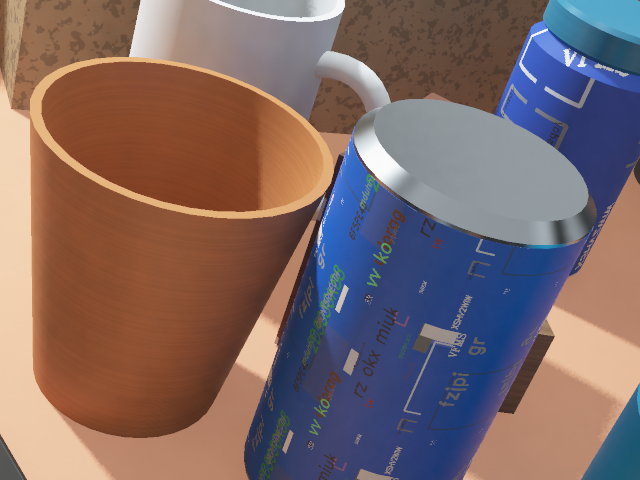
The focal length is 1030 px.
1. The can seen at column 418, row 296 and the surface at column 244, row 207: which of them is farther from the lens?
The surface at column 244, row 207.
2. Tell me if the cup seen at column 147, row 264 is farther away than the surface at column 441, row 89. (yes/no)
No.
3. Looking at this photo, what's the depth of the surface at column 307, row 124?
12.5 inches.
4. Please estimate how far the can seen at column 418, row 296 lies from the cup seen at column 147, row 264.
2.8 inches.
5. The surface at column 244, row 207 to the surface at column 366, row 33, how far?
7.6 inches.
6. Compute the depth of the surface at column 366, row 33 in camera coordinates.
19.6 inches.
